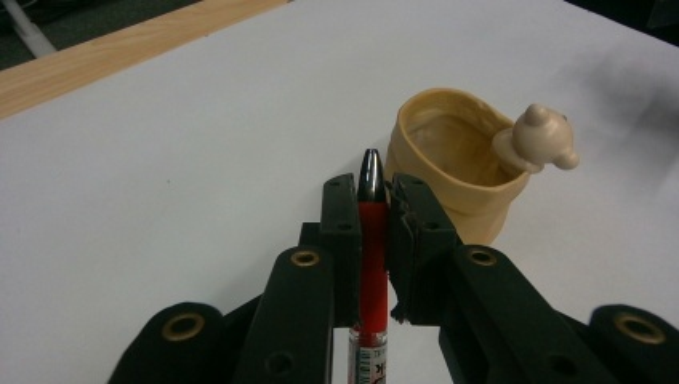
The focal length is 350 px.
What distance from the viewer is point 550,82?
353mm

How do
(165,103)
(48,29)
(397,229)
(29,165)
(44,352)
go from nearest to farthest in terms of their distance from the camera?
1. (397,229)
2. (44,352)
3. (29,165)
4. (165,103)
5. (48,29)

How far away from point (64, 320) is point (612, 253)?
34.5cm

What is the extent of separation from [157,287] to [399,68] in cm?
28.3

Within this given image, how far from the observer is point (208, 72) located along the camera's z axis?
31.5cm

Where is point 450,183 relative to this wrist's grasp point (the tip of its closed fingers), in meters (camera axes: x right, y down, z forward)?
(0.044, -0.012, 0.053)

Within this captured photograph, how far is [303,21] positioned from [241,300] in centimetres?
30.6

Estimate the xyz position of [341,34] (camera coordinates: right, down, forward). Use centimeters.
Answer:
(0.2, -16.9, 37.1)

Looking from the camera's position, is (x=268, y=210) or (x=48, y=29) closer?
(x=268, y=210)

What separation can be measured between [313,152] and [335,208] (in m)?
0.187

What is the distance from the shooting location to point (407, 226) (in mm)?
83

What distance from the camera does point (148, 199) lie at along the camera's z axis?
0.235 m

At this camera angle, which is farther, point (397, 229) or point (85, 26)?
point (85, 26)

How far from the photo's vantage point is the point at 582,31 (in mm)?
417

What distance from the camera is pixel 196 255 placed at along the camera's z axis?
215mm

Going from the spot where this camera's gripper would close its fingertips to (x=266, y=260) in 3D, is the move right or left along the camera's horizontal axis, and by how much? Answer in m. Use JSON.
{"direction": "left", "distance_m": 0.055}

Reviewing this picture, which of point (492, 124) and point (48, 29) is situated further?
point (48, 29)

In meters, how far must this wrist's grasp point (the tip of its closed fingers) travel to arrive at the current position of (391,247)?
0.022

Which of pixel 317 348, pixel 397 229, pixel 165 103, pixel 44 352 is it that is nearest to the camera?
pixel 317 348

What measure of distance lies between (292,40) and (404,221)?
323 mm

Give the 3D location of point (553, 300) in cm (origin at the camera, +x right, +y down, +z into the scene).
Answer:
(13.5, 6.8, 21.8)

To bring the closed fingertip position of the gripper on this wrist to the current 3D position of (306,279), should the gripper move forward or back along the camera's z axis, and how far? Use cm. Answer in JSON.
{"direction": "back", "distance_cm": 4.7}

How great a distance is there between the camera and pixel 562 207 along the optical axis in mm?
261

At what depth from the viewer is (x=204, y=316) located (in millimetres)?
62

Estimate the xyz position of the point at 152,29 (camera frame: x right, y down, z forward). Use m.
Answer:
(-0.206, -0.180, 0.380)

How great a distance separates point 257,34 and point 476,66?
9.02 inches

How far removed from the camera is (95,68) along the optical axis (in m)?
0.337
